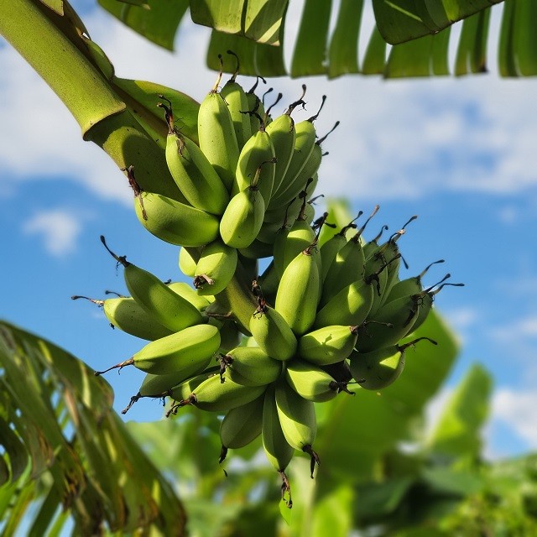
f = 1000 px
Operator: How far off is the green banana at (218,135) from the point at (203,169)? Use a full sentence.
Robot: The distance from the point at (203,169) to the green banana at (218,135) is 5.9 centimeters.
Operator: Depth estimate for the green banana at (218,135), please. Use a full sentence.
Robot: Relative to the camera, the green banana at (218,135) sits at a depth of 103.6 centimeters.
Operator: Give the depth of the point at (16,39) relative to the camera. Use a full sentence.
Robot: From the viewpoint of this photo, the point at (16,39) is 103.6 centimeters away.
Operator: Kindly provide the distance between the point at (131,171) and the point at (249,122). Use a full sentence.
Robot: The point at (131,171) and the point at (249,122) are 17.4 centimeters apart.
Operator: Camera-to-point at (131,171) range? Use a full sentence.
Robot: The point at (131,171) is at a depth of 97.8 centimeters.
